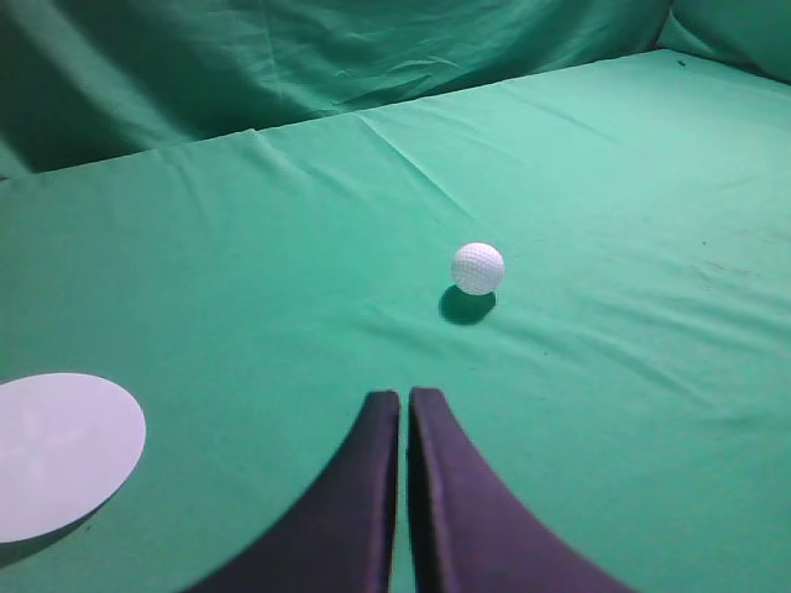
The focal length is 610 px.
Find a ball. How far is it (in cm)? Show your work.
Location: (478, 266)
Endpoints: (451, 268), (503, 268)
Span in the image = 503 − 451 = 52 px
Actual span ≈ 3.9 cm
Depth = focal length × actual span / span in the image = 610 × 3.9 / 52 = 45.8 cm
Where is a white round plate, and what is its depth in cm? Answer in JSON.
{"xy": [72, 429], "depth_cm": 36.6}
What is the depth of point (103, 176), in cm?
65.0
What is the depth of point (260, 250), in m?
0.53
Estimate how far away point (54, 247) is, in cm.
54.0
